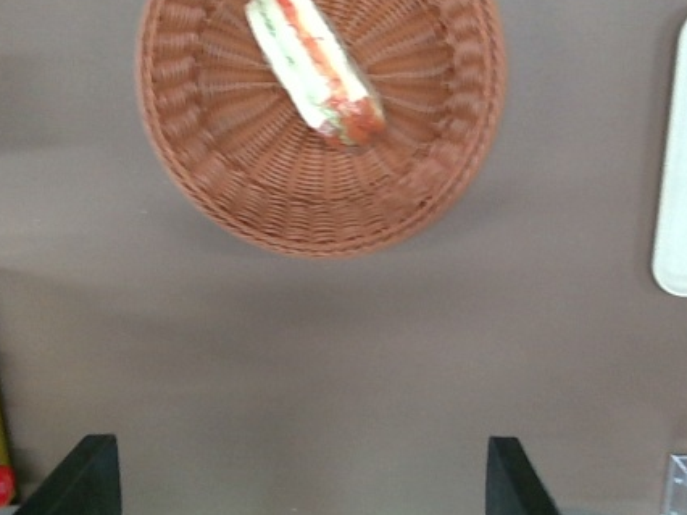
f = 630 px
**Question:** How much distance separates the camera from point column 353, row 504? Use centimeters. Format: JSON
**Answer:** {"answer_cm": 68.1}

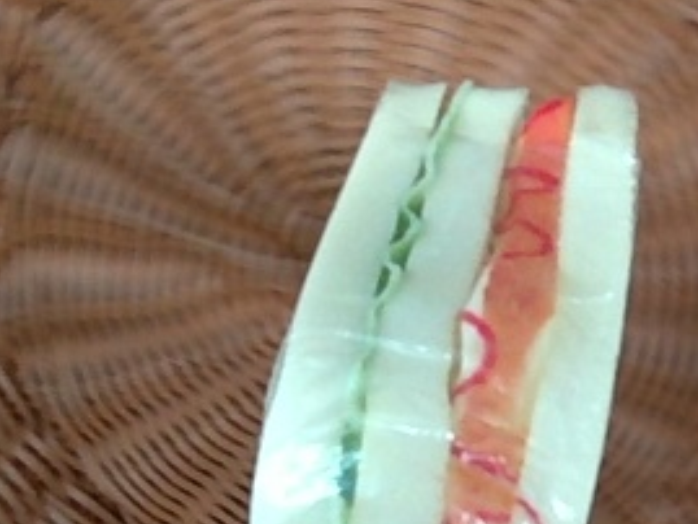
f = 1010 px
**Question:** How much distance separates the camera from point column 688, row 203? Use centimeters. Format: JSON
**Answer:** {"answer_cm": 26.6}

